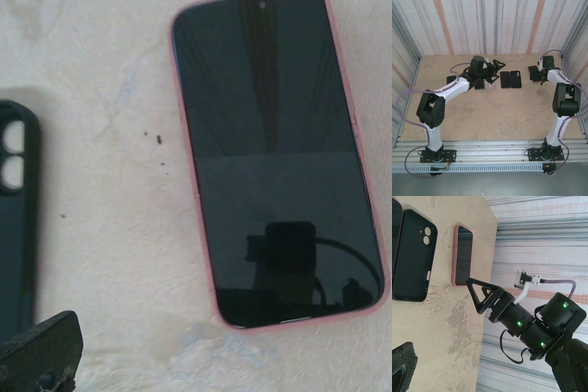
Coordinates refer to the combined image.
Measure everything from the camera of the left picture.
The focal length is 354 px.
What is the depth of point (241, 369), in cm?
15.2
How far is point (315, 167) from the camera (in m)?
0.149
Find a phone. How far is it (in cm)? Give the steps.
Location: (278, 161)
Edges: (193, 174), (359, 143)
Size in the image = √((359 - 193)² + (174 - 143)²) = 169 px
True size ≈ 7.2 cm
Depth = focal length × true size / size in the image = 354 × 7.2 / 169 = 15.1 cm
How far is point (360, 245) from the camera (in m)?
0.144
